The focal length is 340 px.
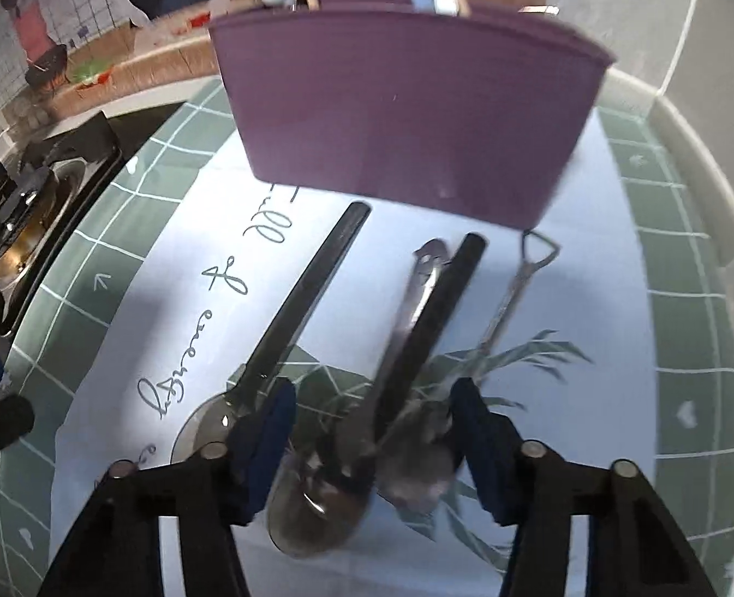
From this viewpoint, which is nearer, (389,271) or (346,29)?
(346,29)

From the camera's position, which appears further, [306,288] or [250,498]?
[306,288]

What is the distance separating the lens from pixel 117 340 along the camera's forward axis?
14.8cm

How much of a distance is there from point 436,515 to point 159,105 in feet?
1.431

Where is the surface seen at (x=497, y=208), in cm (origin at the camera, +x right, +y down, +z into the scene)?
(6.9, -4.7, 16.3)

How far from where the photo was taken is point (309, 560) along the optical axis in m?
0.099

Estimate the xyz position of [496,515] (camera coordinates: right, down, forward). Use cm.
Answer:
(3.1, 5.2, 6.4)

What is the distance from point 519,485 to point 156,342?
0.169 m

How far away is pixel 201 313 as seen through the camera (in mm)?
156

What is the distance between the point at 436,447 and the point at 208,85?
0.343 meters

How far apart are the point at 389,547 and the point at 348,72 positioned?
0.193 metres

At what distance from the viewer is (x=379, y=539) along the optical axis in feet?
0.340

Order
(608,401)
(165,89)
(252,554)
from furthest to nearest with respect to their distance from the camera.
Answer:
(165,89), (608,401), (252,554)

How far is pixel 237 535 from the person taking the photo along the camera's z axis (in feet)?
0.340

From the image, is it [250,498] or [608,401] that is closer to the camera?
[250,498]

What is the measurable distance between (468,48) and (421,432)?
150 millimetres

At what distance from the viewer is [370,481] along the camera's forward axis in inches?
4.44

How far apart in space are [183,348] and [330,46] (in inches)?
6.05

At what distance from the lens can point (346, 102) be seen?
5.30 inches

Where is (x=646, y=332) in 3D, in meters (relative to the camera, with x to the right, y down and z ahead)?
(0.152, 0.019, 0.135)

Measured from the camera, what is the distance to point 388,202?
0.183 meters

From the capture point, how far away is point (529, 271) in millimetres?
158

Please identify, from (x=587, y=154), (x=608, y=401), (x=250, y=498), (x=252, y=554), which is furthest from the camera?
(x=587, y=154)
